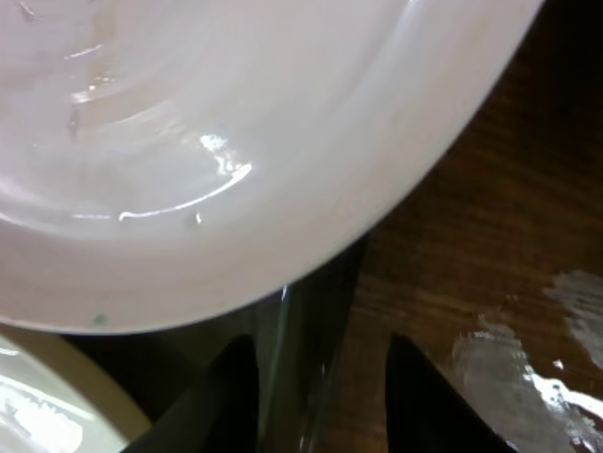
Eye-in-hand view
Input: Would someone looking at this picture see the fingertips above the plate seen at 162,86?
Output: no
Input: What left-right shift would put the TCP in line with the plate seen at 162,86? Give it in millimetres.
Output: 32 left
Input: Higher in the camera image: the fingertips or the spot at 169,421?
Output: the fingertips
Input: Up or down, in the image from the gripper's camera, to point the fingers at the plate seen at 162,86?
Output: up
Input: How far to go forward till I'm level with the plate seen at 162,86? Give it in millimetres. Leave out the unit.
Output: 26
